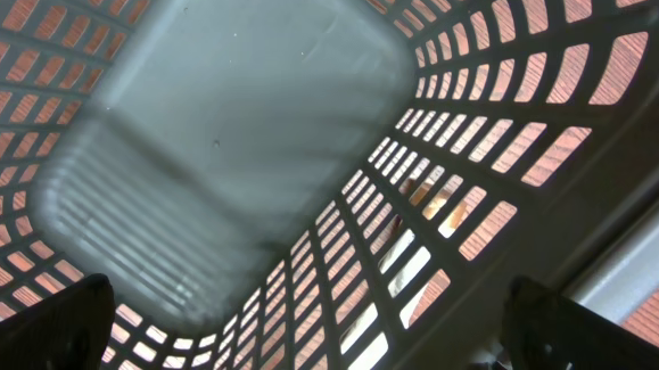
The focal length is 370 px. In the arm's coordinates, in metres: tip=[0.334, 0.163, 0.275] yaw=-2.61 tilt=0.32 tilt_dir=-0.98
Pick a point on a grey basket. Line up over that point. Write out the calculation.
Grey basket: at (487, 106)
Where the gripper would land: (307, 164)
Error right in the image ≈ 0.100 m
Error up in the image ≈ 0.052 m
Image right, in the arm's axes = (cos(yaw), sin(yaw)) = (cos(-2.61), sin(-2.61)) = (-0.862, -0.507)
Image up, in the arm's axes = (-sin(yaw), cos(yaw)) = (0.507, -0.862)
Move = error right × image right + error up × image up = 0.100 × (-0.862, -0.507) + 0.052 × (0.507, -0.862) = (-0.060, -0.096) m
Target = tip + move = (0.334, 0.163) + (-0.060, -0.096) = (0.274, 0.067) m
Length of the move = √((-0.060)² + (-0.096)²) = 0.113 m
Lined up already (within 0.02 m)? 0.113 ≥ 0.02, so no
